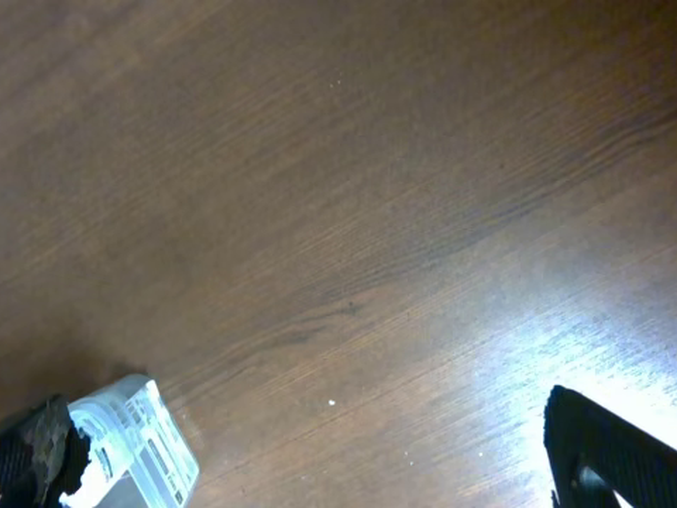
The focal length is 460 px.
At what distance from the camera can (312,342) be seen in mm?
393

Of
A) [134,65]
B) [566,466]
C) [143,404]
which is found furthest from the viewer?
[134,65]

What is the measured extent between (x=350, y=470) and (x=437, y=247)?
0.207m

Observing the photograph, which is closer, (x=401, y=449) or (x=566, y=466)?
(x=566, y=466)

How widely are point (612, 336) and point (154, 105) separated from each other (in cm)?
43.0

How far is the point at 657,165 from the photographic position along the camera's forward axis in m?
0.391

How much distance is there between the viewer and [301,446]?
15.71 inches

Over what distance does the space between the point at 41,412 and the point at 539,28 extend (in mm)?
428

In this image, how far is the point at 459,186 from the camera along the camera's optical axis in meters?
0.388

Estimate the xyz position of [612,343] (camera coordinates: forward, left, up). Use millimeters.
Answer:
(400, -224, -74)

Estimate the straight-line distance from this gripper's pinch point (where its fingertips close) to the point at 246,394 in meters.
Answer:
0.321

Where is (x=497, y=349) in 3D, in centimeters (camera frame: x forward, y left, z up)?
(39.8, -13.1, -8.0)

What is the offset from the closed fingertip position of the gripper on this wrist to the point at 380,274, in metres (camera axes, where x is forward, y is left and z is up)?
(0.297, -0.044, 0.017)

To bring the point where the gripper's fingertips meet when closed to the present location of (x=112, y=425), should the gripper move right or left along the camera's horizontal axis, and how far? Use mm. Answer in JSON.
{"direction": "left", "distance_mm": 143}

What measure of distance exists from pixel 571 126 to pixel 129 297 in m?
0.398

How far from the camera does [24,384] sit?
390 mm

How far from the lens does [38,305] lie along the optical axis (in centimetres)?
38.6

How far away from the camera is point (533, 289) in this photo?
39.5 centimetres

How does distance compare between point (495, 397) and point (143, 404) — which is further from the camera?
point (495, 397)

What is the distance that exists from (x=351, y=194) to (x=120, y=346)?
0.800 feet

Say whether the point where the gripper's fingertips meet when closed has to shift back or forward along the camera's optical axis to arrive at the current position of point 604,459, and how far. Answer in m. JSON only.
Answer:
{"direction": "back", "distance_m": 0.017}

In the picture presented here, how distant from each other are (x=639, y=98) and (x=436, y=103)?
0.159 m

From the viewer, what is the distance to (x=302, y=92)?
38.1 centimetres

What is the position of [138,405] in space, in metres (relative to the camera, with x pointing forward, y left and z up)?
(0.344, 0.157, -0.119)

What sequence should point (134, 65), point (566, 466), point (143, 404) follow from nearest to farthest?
point (566, 466), point (143, 404), point (134, 65)

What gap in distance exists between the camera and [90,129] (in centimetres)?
37.8

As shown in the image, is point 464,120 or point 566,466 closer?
point 566,466
